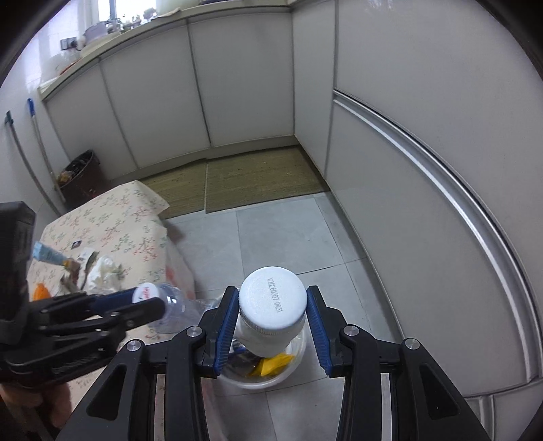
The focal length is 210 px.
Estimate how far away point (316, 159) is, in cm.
72.3
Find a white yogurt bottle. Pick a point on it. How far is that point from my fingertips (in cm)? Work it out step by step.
Where the fingertips would meet: at (274, 296), depth ≈ 12.9 cm
White yogurt bottle: at (272, 293), depth ≈ 10.9 cm
Forward = object depth − fingertip depth = 10.9 − 12.9 = -2.0 cm
Right of the fingertips ≈ -0.1 cm
Down from the fingertips ≈ -0.7 cm
Total distance = √(forward² + right² + down²) = √((-2.0)² + (-0.1)² + (-0.7)²) = 2.1 cm
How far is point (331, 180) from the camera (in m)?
0.648
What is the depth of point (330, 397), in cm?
37.0
